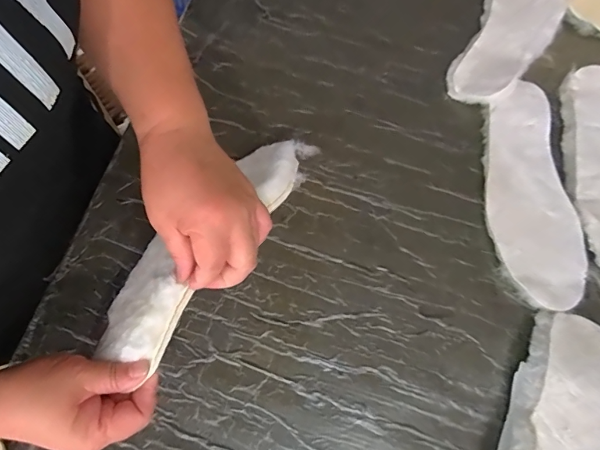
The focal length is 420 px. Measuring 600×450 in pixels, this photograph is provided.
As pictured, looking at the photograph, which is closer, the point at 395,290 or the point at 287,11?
the point at 395,290

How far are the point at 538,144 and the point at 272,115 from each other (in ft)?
1.00

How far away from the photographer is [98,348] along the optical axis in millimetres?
314

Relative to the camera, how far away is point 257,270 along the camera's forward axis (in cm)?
42.7

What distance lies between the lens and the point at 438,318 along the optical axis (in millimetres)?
441

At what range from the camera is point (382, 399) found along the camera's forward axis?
0.40 m

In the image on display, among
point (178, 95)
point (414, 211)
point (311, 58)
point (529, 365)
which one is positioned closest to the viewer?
point (178, 95)

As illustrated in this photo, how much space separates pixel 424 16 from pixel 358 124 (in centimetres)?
20.5

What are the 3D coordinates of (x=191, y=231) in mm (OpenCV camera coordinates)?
(-76, 4, 283)

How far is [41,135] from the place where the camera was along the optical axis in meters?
0.22

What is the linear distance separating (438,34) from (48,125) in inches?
20.37

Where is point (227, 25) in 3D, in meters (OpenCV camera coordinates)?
(-0.096, -0.256, 0.536)

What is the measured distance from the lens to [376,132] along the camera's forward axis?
50.9cm

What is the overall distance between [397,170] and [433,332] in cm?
18.0

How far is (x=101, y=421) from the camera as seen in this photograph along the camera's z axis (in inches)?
10.77

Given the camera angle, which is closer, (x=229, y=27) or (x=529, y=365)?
(x=529, y=365)

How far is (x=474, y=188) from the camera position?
50.1 centimetres

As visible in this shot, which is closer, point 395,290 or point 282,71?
point 395,290

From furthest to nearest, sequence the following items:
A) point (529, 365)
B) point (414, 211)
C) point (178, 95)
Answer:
1. point (414, 211)
2. point (529, 365)
3. point (178, 95)

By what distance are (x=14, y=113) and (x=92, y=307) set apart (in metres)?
0.23

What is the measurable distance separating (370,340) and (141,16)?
0.35 metres

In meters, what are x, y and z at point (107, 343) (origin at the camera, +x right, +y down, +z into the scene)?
(-0.152, 0.093, 0.311)

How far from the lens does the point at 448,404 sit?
408mm
